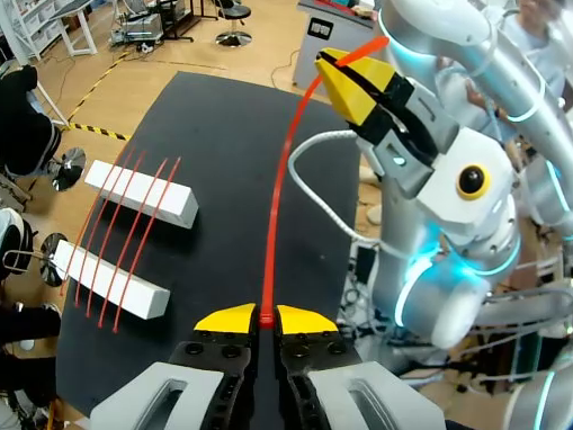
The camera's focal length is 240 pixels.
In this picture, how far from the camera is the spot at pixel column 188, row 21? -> Around 1.9 meters
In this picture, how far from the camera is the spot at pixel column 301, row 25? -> Around 2.2 meters
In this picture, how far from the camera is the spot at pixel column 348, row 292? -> Around 1.2 meters
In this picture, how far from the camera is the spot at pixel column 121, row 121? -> Around 1.4 meters
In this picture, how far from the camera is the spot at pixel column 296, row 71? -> Around 1.6 meters
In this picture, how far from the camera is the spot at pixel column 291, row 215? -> Around 0.6 meters
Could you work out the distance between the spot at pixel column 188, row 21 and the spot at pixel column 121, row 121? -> Around 1.6 meters
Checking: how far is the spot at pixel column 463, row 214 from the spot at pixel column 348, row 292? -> Around 1.2 meters
